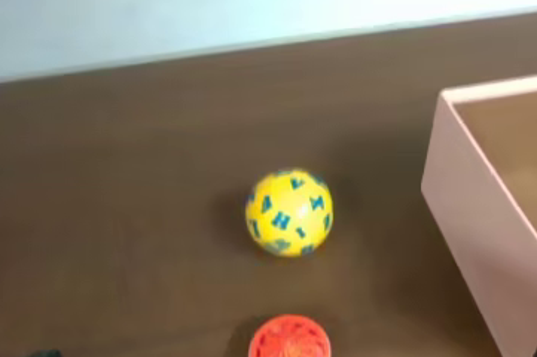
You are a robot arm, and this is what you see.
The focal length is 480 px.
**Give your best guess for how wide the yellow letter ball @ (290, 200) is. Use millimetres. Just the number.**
62

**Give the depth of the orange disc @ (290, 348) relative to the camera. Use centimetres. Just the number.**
30.2

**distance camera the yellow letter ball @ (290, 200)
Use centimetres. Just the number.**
33.9

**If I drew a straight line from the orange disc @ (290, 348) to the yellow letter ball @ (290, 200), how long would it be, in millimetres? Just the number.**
100

